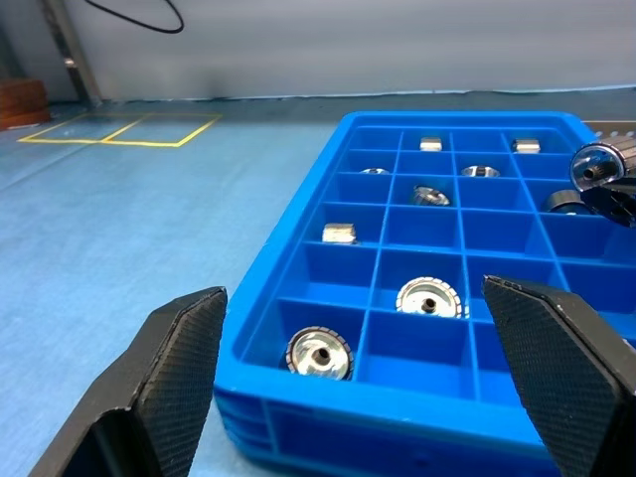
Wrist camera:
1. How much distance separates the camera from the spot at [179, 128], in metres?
0.606m
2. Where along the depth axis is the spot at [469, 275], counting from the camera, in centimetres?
24.0cm
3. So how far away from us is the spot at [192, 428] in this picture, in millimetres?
77mm
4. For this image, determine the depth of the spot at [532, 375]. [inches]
3.3in
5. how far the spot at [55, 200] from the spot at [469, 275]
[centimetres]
43.2cm
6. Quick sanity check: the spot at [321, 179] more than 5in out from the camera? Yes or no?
yes
